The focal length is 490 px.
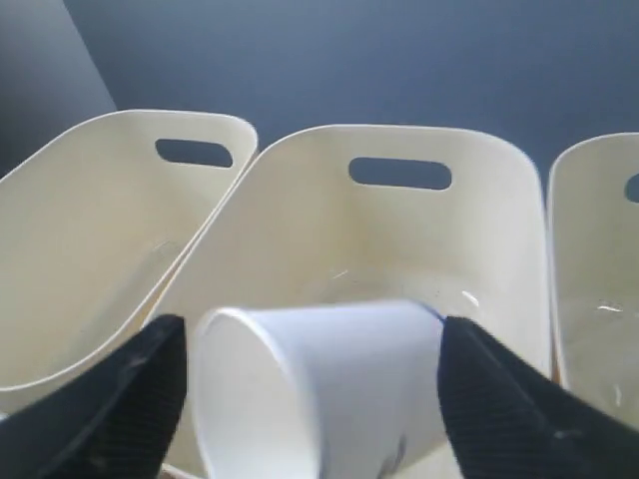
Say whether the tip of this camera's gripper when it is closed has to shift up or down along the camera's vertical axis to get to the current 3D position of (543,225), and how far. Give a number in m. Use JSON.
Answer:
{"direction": "up", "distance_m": 0.029}

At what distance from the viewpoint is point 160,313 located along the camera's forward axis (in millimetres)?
246

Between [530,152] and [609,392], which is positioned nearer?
[609,392]

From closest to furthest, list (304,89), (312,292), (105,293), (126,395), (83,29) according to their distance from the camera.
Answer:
(126,395) → (312,292) → (105,293) → (304,89) → (83,29)

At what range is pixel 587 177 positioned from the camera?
30.6 centimetres

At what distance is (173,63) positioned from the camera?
32.75 inches

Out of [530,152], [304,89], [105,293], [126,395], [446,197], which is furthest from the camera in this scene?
[304,89]

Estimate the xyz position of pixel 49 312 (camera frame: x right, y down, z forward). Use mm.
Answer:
(-214, 75, 396)

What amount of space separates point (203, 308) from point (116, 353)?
0.613 ft

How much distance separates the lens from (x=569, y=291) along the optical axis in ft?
1.209

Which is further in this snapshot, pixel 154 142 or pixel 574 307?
pixel 154 142

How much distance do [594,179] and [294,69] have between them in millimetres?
509

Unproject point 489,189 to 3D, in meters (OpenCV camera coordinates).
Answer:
(0.111, -0.019, 0.320)

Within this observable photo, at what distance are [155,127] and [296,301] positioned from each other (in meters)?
0.191

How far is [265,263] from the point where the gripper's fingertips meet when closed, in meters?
0.228

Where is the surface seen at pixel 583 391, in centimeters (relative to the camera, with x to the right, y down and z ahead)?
(17.4, 11.3, 32.5)

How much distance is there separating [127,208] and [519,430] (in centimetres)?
43.5

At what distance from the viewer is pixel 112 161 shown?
0.436 m

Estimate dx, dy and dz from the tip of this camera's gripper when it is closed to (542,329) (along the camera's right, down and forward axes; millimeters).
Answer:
(93, 14, 85)

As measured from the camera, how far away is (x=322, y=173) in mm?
371

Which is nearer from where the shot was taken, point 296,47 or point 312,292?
point 312,292

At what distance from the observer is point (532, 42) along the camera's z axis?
57.1 cm

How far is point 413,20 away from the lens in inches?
23.97

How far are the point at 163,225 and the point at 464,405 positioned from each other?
424mm

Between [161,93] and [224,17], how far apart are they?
0.235m

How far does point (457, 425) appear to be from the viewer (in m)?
0.108

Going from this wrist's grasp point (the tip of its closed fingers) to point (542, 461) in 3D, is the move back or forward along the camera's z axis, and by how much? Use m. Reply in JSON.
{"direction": "back", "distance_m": 0.047}
